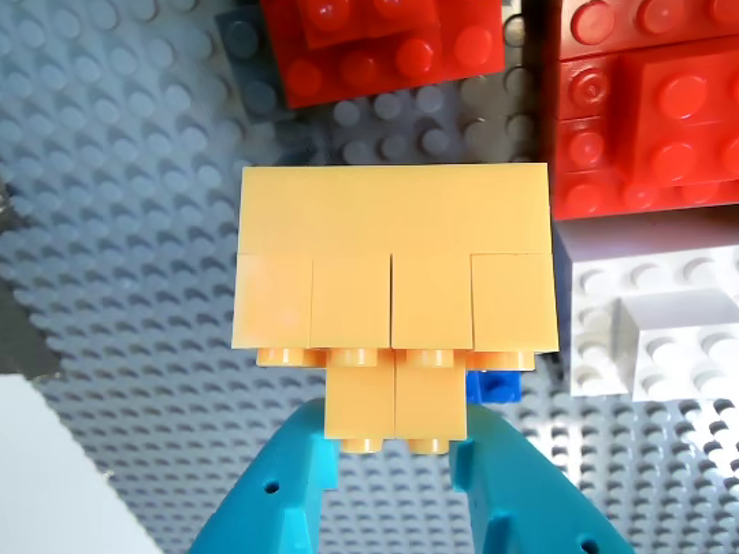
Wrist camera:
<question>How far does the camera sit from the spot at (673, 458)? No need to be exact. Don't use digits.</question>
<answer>One hundred twenty-nine millimetres</answer>
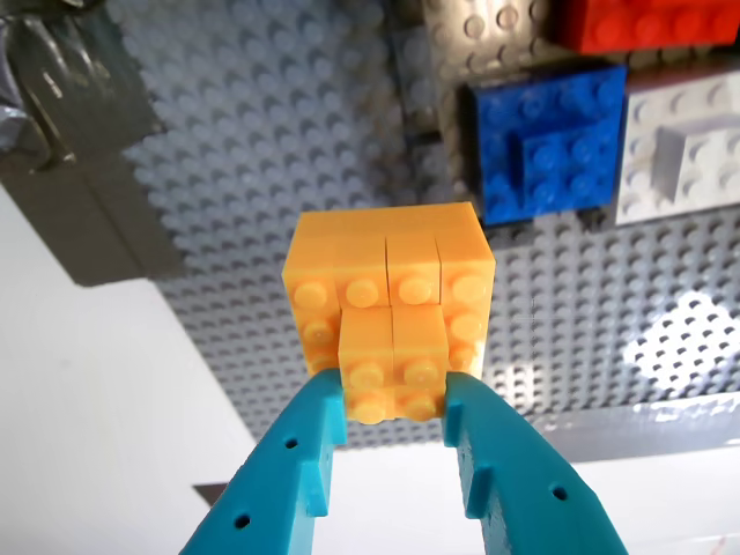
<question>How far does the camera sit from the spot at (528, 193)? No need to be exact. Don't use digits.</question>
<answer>Ninety-three millimetres</answer>
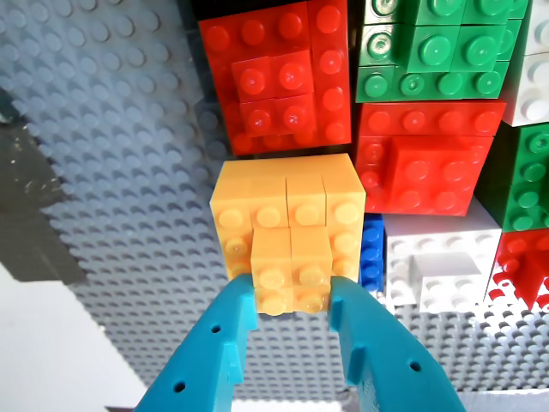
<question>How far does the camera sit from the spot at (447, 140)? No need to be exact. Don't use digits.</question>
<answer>Sixty-eight millimetres</answer>
